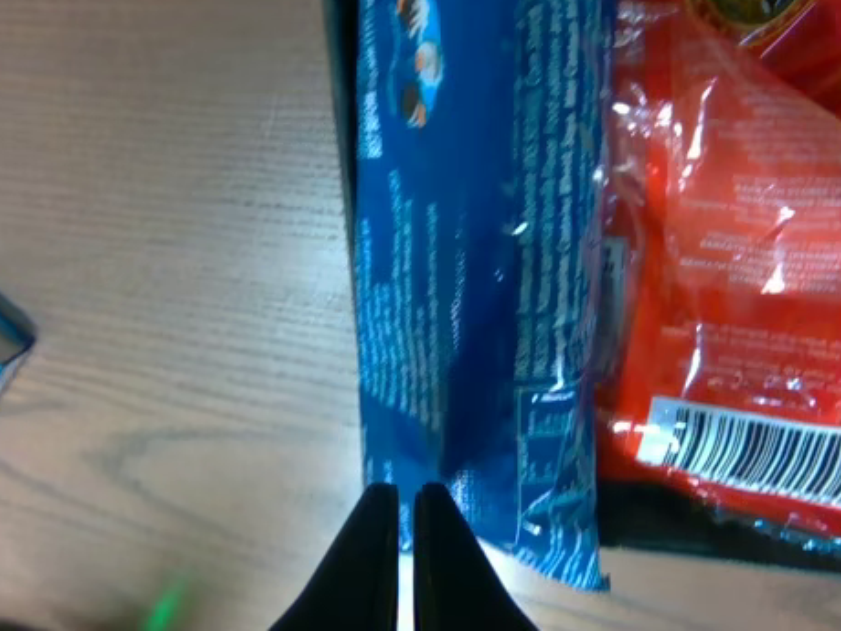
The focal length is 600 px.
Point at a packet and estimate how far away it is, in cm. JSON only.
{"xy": [483, 44], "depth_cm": 9.6}
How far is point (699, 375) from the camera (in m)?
0.12
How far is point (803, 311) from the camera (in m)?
0.11
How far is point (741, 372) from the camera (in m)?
0.12
